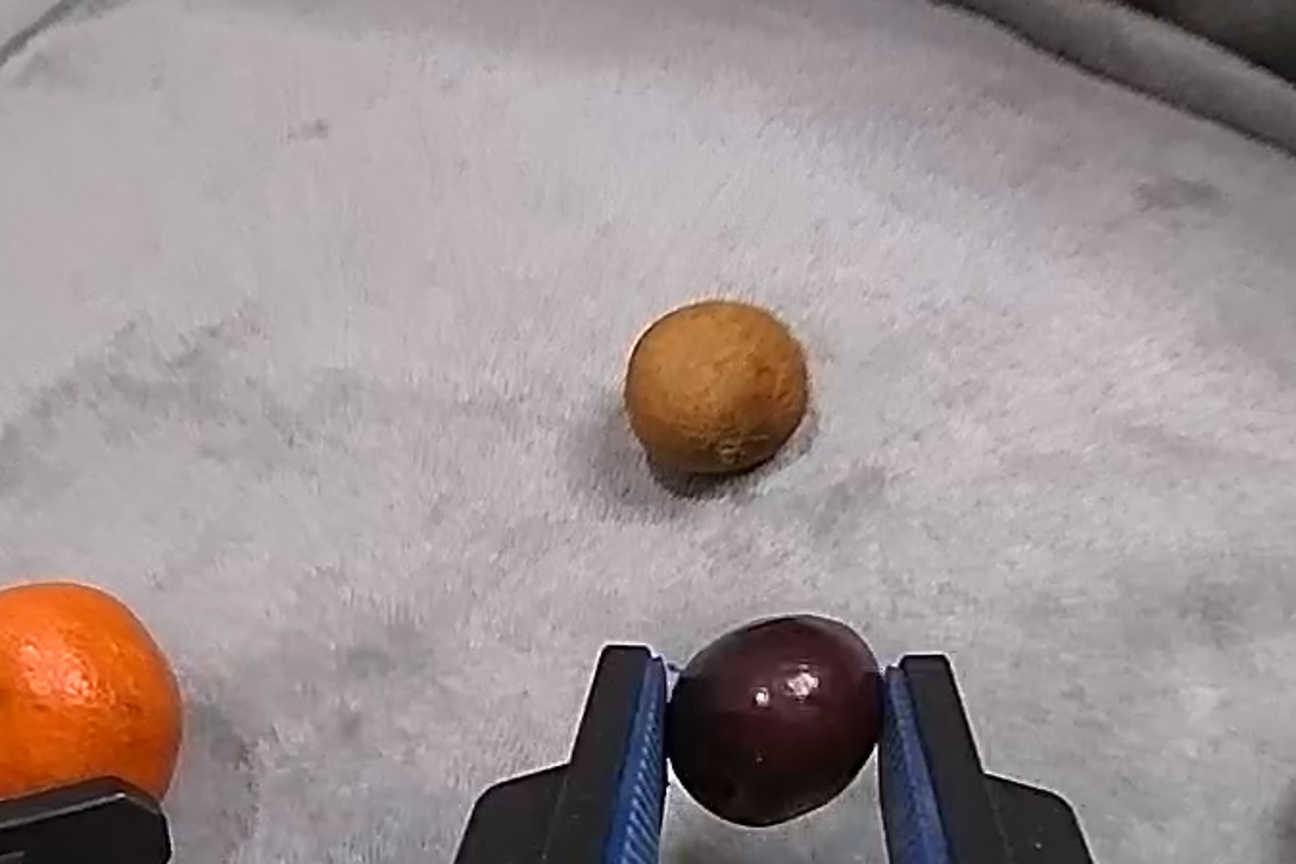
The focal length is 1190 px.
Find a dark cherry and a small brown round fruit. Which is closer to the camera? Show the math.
Dark cherry: at (772, 719), depth: about 11.2 cm
Small brown round fruit: at (719, 392), depth: about 17.4 cm
Compare the depths: 11.2 < 17.4
Closer to the camera: dark cherry
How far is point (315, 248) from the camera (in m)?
0.235
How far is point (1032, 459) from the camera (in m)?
0.182
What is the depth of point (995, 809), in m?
0.095
